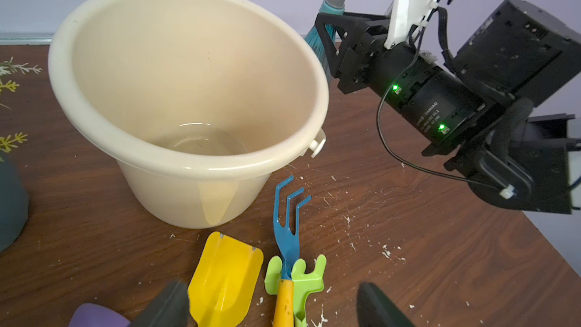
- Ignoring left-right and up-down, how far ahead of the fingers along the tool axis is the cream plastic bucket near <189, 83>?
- 25.8 cm
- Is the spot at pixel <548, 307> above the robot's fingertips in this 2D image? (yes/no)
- no
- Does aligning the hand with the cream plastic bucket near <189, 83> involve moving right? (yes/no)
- no
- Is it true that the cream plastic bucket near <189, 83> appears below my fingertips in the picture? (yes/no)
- no
